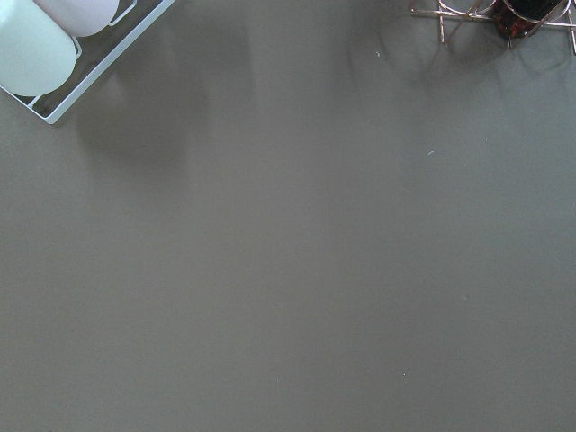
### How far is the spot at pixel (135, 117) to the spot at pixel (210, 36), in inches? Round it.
About 5 in

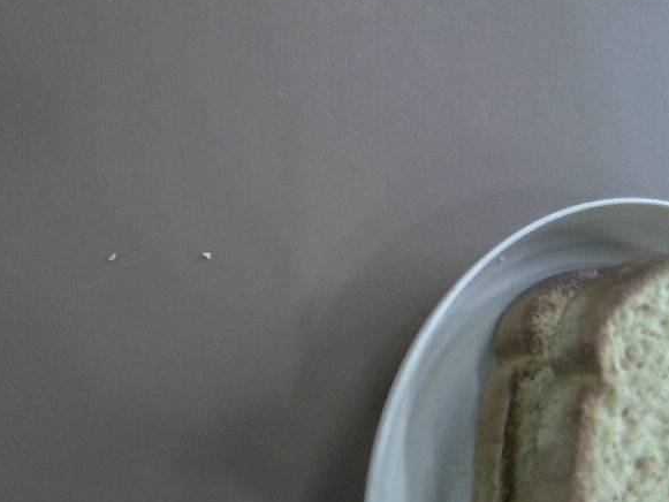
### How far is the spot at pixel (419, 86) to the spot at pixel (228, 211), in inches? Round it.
About 3 in

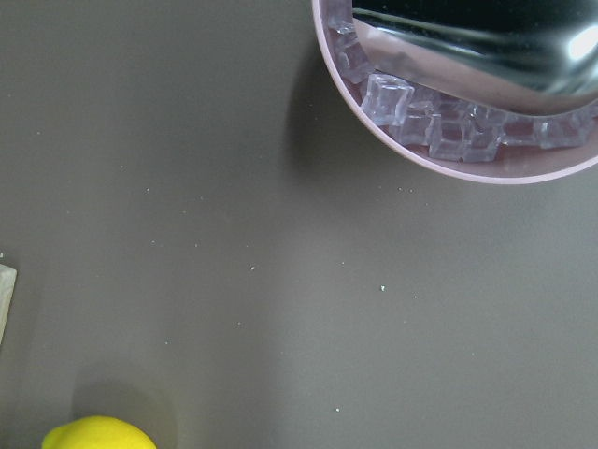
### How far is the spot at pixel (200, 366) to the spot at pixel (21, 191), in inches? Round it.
About 8 in

